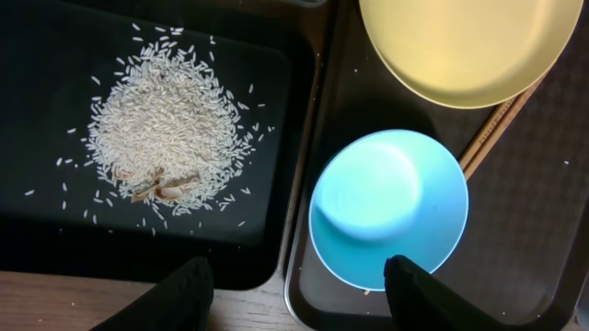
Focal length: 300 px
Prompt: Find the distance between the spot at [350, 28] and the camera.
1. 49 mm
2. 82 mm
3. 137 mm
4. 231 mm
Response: 4.

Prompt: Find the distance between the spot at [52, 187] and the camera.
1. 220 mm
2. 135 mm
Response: 1.

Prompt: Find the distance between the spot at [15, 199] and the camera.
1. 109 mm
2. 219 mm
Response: 2.

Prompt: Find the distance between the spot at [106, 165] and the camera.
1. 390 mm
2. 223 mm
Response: 2.

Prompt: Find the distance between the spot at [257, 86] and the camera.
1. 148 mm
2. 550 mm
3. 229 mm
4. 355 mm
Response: 3.

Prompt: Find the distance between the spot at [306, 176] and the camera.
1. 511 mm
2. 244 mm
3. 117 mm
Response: 2.

